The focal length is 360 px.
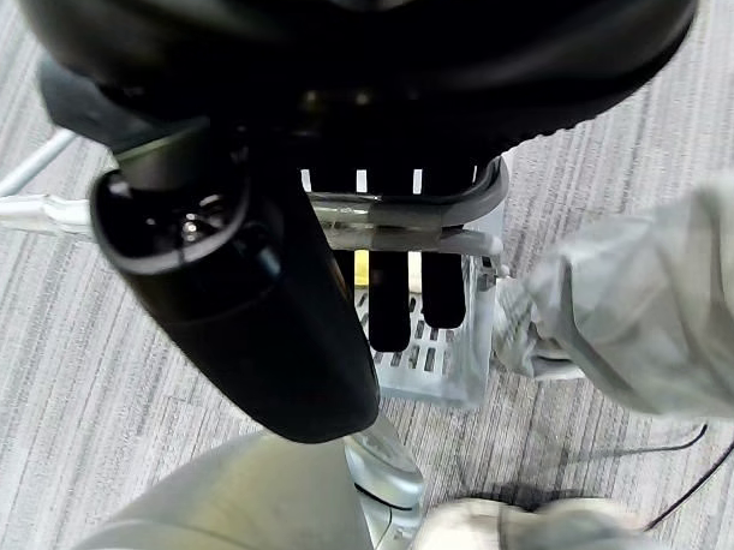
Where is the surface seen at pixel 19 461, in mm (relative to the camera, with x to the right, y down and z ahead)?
(-571, 307, 566)

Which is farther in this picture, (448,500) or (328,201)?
(448,500)

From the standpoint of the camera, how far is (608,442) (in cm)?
54.9

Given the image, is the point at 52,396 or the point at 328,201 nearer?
the point at 328,201

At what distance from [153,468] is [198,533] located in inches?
23.12

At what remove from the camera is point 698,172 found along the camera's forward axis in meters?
0.60

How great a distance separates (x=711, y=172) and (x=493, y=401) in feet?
1.74

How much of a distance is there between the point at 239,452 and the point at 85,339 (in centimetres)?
59.6

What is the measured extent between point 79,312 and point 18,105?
1.332 ft

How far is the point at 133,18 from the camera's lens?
0.04m

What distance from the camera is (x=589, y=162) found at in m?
0.61

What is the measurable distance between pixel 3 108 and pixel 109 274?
384 millimetres

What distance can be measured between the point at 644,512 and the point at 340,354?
72.4 centimetres

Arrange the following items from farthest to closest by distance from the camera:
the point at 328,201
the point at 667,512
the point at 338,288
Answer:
the point at 667,512 > the point at 328,201 > the point at 338,288

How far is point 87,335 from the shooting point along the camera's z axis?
1.937 ft

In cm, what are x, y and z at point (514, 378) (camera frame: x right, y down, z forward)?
(23.2, 16.4, 56.4)

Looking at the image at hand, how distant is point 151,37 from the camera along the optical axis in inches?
1.51

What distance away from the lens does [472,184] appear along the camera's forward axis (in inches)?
3.83

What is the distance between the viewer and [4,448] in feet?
1.87

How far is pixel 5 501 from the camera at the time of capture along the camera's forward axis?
557mm

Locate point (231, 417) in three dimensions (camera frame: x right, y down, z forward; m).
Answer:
(-0.217, 0.228, 0.565)

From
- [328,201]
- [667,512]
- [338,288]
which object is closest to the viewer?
[338,288]
